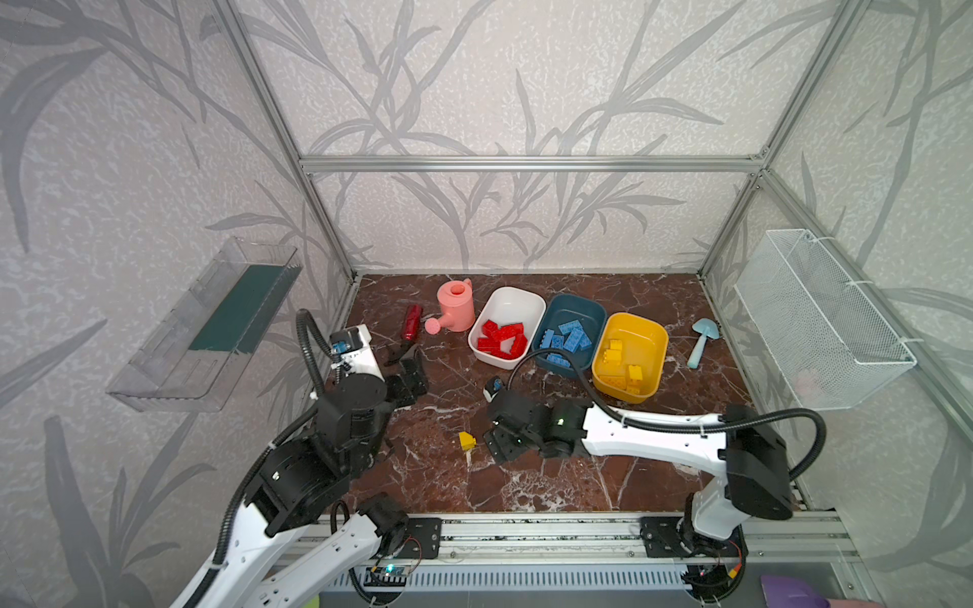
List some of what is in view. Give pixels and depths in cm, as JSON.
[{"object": "red square lego", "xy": [489, 328], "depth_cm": 104.0}, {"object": "pink watering can", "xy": [455, 297], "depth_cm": 101.2}]
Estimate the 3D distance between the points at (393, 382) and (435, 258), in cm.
75.3
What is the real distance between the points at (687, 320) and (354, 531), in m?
0.979
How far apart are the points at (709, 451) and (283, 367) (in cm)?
94.0
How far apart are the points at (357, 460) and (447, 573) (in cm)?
41.4
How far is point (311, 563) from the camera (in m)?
0.551
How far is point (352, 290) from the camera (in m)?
1.218
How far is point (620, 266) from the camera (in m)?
1.271
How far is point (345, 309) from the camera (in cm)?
116.5
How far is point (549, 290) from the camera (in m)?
1.186
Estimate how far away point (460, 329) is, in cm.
107.5
